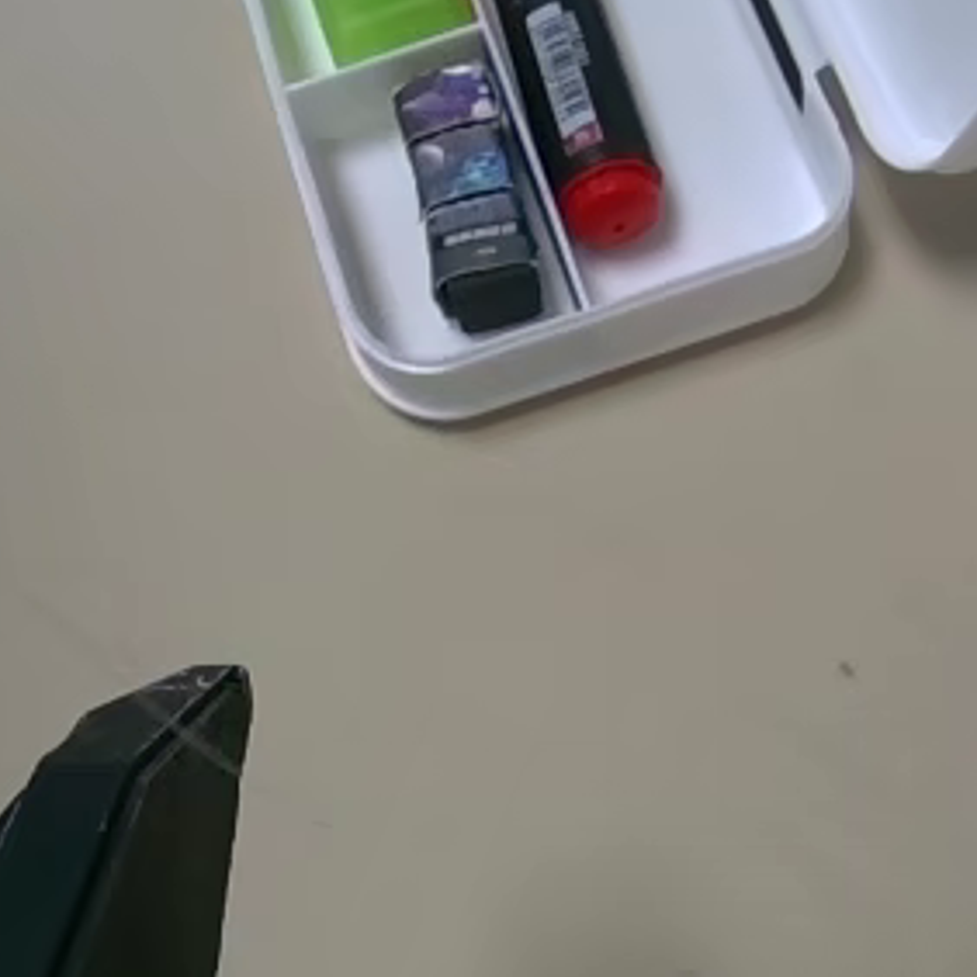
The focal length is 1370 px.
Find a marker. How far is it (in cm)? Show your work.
Position in the image: (580, 109)
Endpoints: (508, 35), (600, 3)
Apparent size = sqrt((600 - 508)^2 + (35 - 3)^2) = 97 px
True size ≈ 1.6 cm
Depth = focal length * true size / apparent size = 1370 * 1.6 / 97 = 22.6 cm
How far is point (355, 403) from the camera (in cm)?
23.0
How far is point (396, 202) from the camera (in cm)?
23.7
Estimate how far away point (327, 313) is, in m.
0.236
